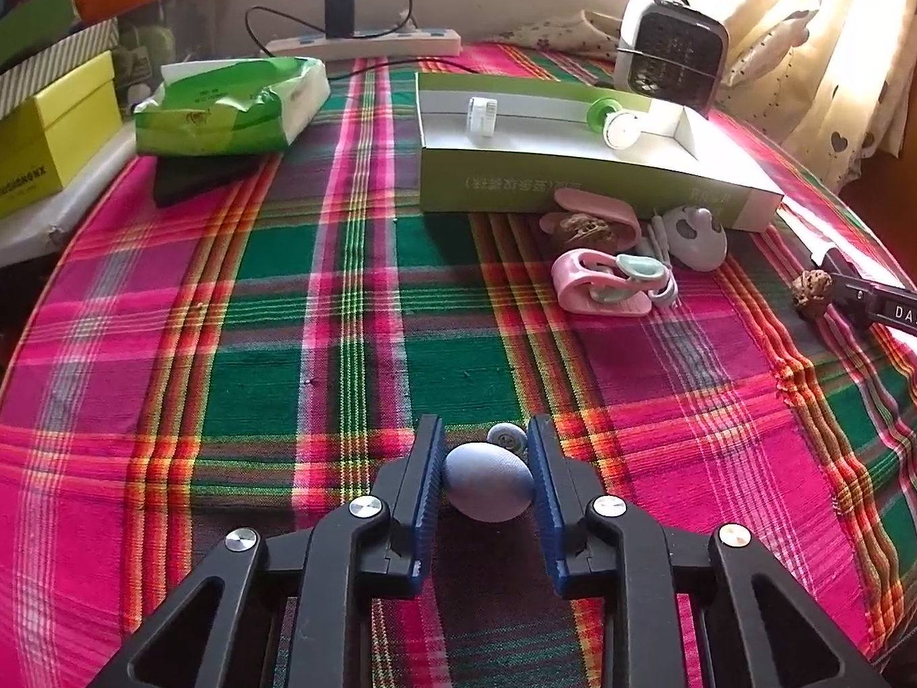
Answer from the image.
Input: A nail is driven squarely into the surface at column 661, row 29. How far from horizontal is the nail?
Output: about 2°
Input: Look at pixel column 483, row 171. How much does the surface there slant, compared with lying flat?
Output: about 89°
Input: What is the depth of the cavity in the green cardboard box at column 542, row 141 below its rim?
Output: about 4 centimetres
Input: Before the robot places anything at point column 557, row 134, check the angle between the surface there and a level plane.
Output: about 1°
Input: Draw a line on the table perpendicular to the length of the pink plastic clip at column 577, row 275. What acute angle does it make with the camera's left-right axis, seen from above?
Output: about 85°
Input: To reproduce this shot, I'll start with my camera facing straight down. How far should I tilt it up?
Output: about 38°
